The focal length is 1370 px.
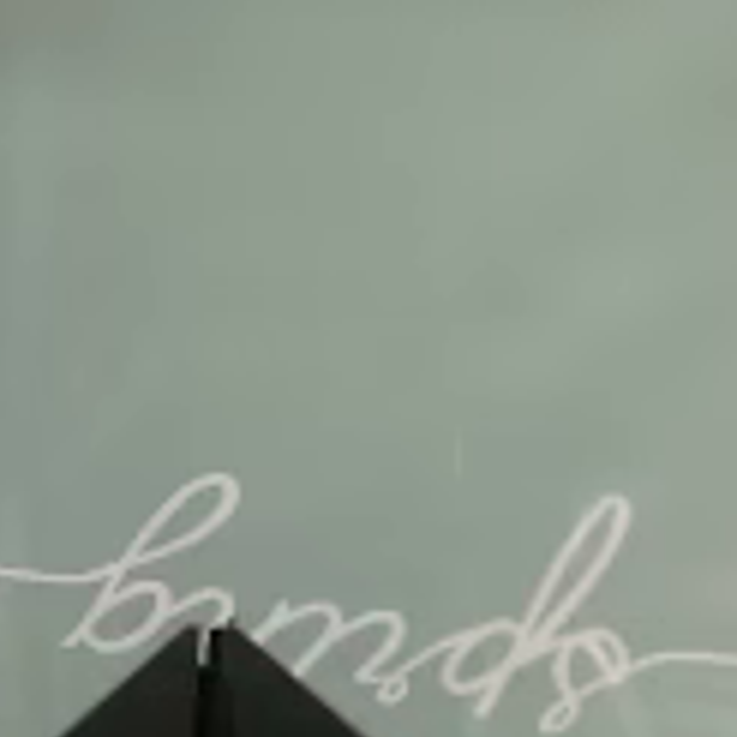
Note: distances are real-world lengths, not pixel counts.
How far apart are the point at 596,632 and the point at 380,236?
0.258ft

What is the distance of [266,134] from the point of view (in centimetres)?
22.3

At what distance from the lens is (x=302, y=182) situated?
0.737 feet

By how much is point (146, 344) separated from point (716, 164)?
0.096 metres

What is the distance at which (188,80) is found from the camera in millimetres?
221

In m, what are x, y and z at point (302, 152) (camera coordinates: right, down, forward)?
(-0.011, -0.035, 0.223)

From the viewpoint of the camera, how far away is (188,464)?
0.240m

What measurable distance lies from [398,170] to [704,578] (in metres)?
0.086

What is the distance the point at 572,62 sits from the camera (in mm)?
217

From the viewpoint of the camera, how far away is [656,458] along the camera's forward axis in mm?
234

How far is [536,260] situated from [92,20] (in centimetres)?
8.1

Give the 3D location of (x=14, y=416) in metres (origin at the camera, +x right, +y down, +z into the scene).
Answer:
(-0.063, 0.009, 0.239)

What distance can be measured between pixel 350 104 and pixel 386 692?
0.343ft

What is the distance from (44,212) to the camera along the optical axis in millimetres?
228

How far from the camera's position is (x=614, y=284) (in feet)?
0.742

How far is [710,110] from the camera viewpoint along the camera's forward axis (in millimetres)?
218

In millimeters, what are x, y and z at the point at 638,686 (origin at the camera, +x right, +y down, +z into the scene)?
(46, 55, 246)

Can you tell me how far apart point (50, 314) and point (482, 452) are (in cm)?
7.7
